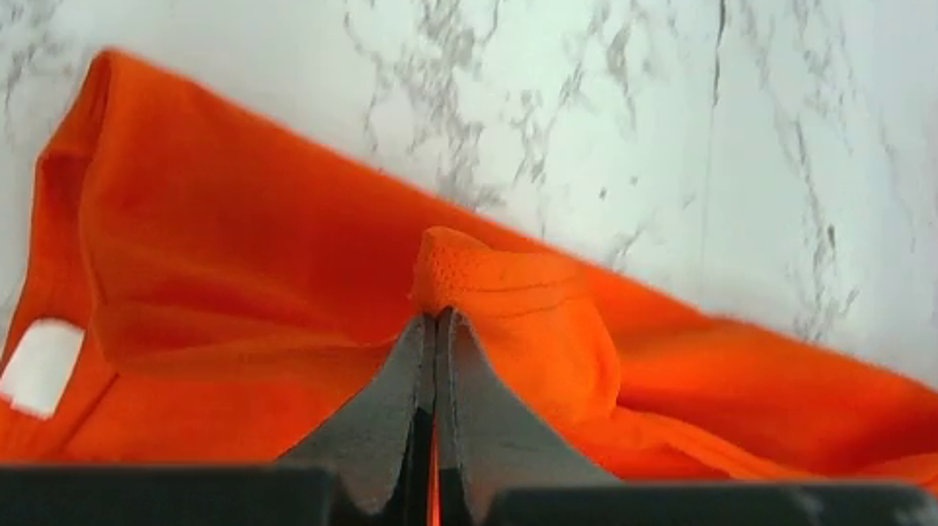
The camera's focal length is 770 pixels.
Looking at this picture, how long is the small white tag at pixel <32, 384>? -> 2.8 centimeters
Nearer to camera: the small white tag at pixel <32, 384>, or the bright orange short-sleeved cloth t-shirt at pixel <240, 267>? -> The small white tag
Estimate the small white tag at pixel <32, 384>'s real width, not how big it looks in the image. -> 1.7 centimeters
